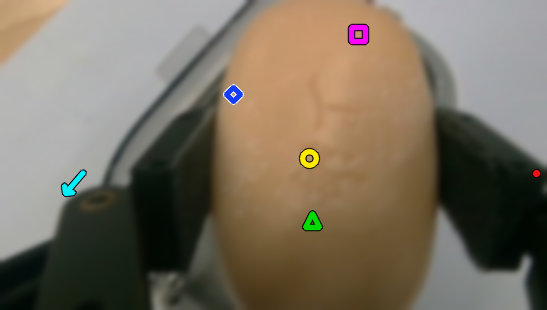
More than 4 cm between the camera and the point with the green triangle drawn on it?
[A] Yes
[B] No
A

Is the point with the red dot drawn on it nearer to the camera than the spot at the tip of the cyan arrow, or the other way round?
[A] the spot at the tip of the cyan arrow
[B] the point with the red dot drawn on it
B

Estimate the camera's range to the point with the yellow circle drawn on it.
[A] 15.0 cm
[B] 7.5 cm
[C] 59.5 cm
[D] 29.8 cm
B

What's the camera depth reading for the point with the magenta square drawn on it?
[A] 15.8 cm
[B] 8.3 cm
B

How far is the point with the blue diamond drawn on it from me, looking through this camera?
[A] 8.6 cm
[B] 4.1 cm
A

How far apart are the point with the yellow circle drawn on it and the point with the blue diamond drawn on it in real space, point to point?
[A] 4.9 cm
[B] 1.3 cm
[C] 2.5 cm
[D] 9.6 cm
C

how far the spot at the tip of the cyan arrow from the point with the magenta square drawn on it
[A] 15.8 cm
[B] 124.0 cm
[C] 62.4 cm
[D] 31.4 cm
A

